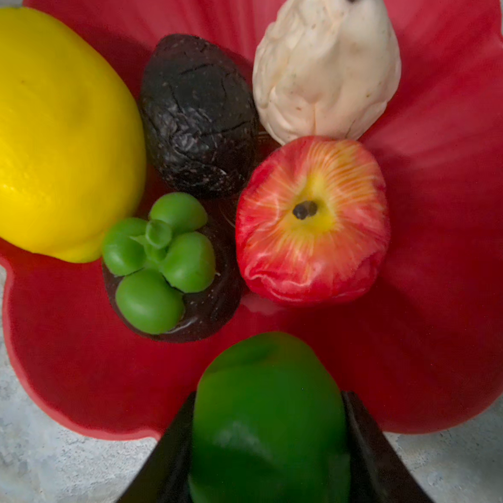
If you cut the photo vertically between the mangosteen and the red apple, would the red apple be on the right-hand piece? Answer in JSON.
Answer: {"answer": "yes"}
In photo terms, if a rope tied to the red scalloped fruit bowl at <471, 211> is pulled leftwards, does the red scalloped fruit bowl at <471, 211> move toward the centre or away from the centre? Answer in JSON.
Answer: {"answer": "toward the centre"}
If a hook dragged the mangosteen horizontally until it reached the nearer side edge of the picture, would it move right or left? Answer in JSON.
Answer: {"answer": "left"}
To make 'the green lime is ___ the camera than the mangosteen' false, which would you put in the blank, closer to or farther from? Answer in JSON.
Answer: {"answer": "farther from"}
Reading the image line by line, starting at the top like a page of text, which of the green lime or the dark avocado comes later? Answer in JSON.
Answer: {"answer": "the green lime"}
Which side edge, left or right, would the red scalloped fruit bowl at <471, 211> leave the frame through if it took the shortest horizontal path out? Answer in JSON.
Answer: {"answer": "right"}
